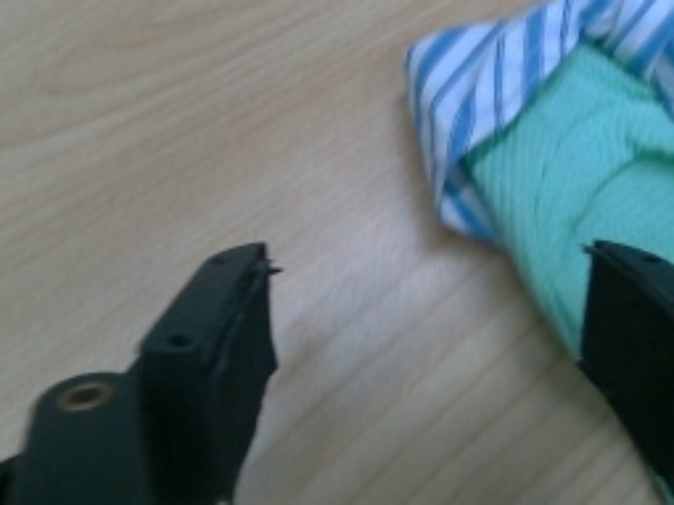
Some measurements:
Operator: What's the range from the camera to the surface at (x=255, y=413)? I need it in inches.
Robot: approx. 3.5 in
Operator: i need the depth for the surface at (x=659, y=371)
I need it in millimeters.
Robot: approx. 76 mm
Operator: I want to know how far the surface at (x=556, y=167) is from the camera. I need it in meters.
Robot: approx. 0.132 m
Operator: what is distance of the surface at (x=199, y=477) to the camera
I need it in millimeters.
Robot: approx. 73 mm
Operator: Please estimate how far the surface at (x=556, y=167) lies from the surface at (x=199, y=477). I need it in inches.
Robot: approx. 4.1 in
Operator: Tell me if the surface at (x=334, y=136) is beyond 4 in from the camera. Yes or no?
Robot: yes
